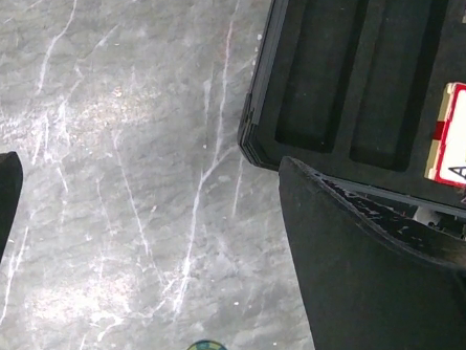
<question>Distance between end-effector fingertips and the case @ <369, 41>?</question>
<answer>Around 0.218 m to the case @ <369, 41>.</answer>
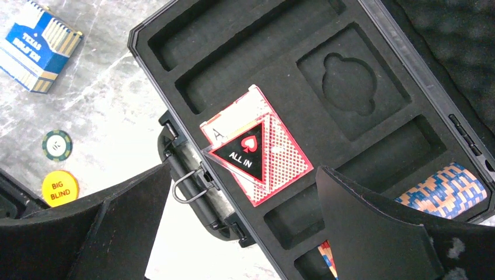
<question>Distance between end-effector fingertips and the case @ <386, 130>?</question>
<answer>Around 0.151 m to the case @ <386, 130>.</answer>
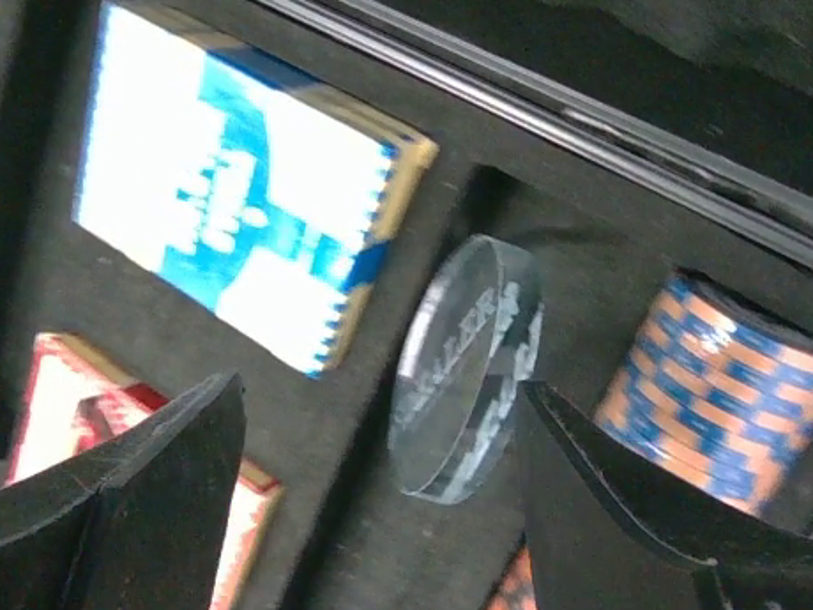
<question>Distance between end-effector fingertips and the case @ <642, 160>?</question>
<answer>Around 0.075 m to the case @ <642, 160>.</answer>
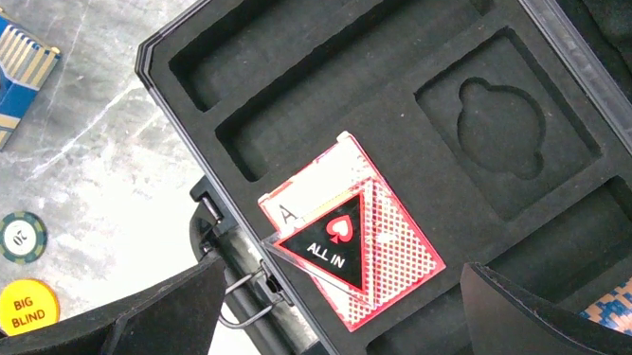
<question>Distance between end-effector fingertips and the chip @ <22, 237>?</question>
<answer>Around 0.302 m to the chip @ <22, 237>.</answer>
